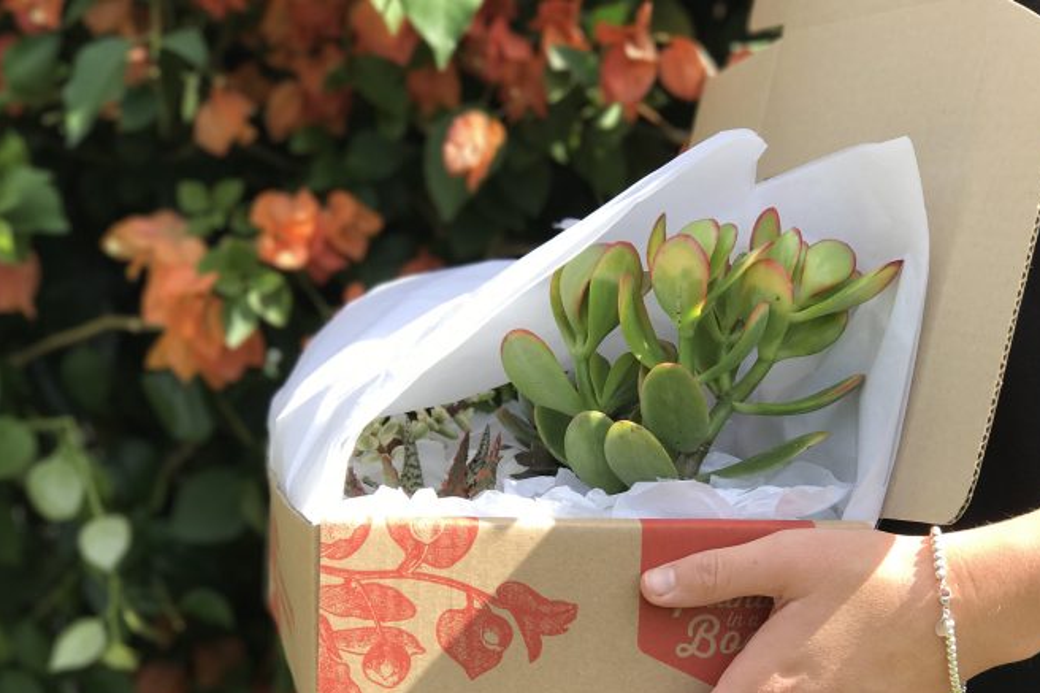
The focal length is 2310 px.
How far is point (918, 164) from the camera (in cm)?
82.9
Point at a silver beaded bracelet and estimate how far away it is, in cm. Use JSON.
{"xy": [947, 614], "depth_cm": 77.1}
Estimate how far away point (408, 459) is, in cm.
85.7
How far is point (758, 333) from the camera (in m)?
0.806
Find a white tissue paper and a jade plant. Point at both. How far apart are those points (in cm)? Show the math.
White tissue paper: pixel (508, 297), depth ≈ 81.3 cm
Jade plant: pixel (699, 356), depth ≈ 83.2 cm
Offset across the image ≈ 7.1 cm
Depth offset = 83.2 − 81.3 = 1.9 cm
Straight-line distance = √(offset across the image² + depth offset²) = √(7.1² + 1.9²) = 7.3 cm
